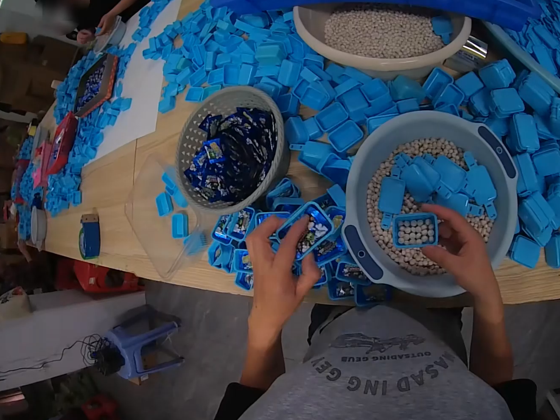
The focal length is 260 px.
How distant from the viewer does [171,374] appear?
166.2cm

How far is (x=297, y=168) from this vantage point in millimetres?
497

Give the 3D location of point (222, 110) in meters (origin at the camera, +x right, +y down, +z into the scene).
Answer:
(-0.116, -0.203, 0.494)

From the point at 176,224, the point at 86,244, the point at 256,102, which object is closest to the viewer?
the point at 256,102

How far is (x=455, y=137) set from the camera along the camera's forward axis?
0.326 metres

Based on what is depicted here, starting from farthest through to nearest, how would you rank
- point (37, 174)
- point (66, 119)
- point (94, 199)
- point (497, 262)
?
point (37, 174) > point (66, 119) > point (94, 199) > point (497, 262)

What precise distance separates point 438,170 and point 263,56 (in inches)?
15.41

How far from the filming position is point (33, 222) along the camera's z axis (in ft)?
4.358

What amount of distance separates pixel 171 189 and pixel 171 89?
0.317 meters

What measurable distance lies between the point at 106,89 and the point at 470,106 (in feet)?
4.055

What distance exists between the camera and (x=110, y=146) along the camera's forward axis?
841 millimetres

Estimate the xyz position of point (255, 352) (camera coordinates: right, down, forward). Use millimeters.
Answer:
(-34, 192, 315)

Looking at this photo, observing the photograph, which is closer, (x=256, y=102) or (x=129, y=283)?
(x=256, y=102)

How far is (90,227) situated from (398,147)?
101.5 centimetres

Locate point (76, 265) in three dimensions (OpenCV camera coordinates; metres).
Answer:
(-1.476, 0.378, 1.436)

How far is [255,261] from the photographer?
27.4cm

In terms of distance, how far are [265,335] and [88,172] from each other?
1100 millimetres

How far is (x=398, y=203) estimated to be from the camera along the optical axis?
38.2 centimetres

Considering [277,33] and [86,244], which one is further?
[86,244]

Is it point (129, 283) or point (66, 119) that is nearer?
point (66, 119)

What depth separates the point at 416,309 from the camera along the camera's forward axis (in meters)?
0.373

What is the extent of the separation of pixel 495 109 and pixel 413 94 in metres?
0.141

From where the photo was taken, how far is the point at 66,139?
93.5 cm
